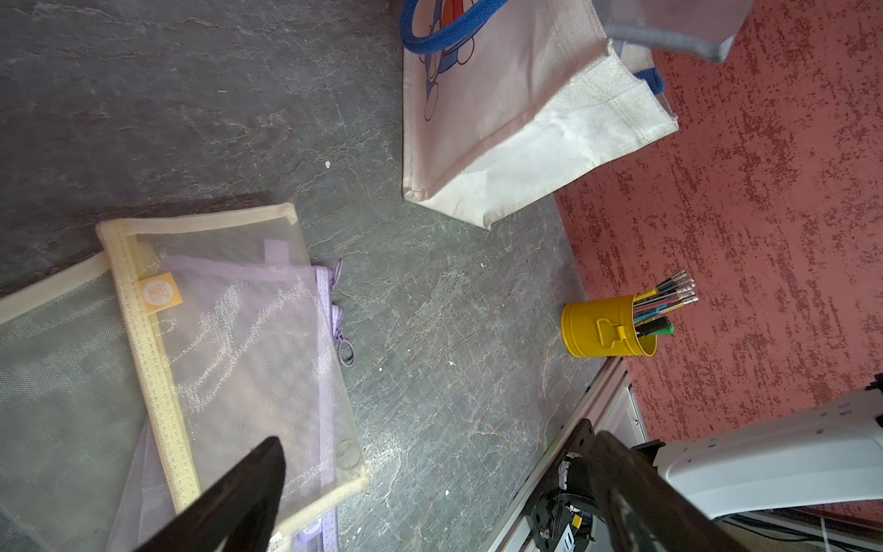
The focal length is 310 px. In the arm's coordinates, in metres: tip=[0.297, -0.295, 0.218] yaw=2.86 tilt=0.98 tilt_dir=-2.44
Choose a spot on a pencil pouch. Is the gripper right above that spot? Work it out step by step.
Pencil pouch: pixel (228, 328)
Going straight down, the gripper lands at: (272, 402)
Gap right in the picture ≈ -0.039 m
Gap up in the picture ≈ 0.052 m
Picture right, in the arm's axes = (cos(yaw), sin(yaw)) = (cos(2.86), sin(2.86)) = (-0.961, 0.278)
Picture up, in the arm's axes = (-sin(yaw), cos(yaw)) = (-0.278, -0.961)
Move = gap right · picture right + gap up · picture up = -0.039 · (-0.961, 0.278) + 0.052 · (-0.278, -0.961) = (0.023, -0.061) m
Goal = tip + move = (0.297, -0.295) + (0.023, -0.061) = (0.320, -0.356) m
Distance to move = √(0.023² + (-0.061)²) = 0.065 m
Lined up (within 0.02 m)? 0.065 ≥ 0.02, so no
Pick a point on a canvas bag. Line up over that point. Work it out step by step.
Canvas bag: pixel (529, 104)
Going straight down, the gripper lands at: (272, 402)
Gap right in the picture ≈ 0.123 m
Gap up in the picture ≈ 0.222 m
Picture right, in the arm's axes = (cos(yaw), sin(yaw)) = (cos(2.86), sin(2.86)) = (-0.961, 0.278)
Picture up, in the arm's axes = (-sin(yaw), cos(yaw)) = (-0.278, -0.961)
Move = gap right · picture right + gap up · picture up = 0.123 · (-0.961, 0.278) + 0.222 · (-0.278, -0.961) = (-0.180, -0.179) m
Goal = tip + move = (0.297, -0.295) + (-0.180, -0.179) = (0.117, -0.474) m
Distance to move = √((-0.180)² + (-0.179)²) = 0.254 m
Lined up to begin with (within 0.02 m)? 0.254 ≥ 0.02, so no
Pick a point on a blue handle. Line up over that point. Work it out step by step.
Blue handle: pixel (467, 24)
Going straight down, the gripper lands at: (272, 402)
Gap right in the picture ≈ 0.071 m
Gap up in the picture ≈ 0.280 m
Picture right, in the arm's axes = (cos(yaw), sin(yaw)) = (cos(2.86), sin(2.86)) = (-0.961, 0.278)
Picture up, in the arm's axes = (-sin(yaw), cos(yaw)) = (-0.278, -0.961)
Move = gap right · picture right + gap up · picture up = 0.071 · (-0.961, 0.278) + 0.280 · (-0.278, -0.961) = (-0.146, -0.249) m
Goal = tip + move = (0.297, -0.295) + (-0.146, -0.249) = (0.151, -0.544) m
Distance to move = √((-0.146)² + (-0.249)²) = 0.289 m
Lined up to begin with (within 0.02 m)? 0.289 ≥ 0.02, so no
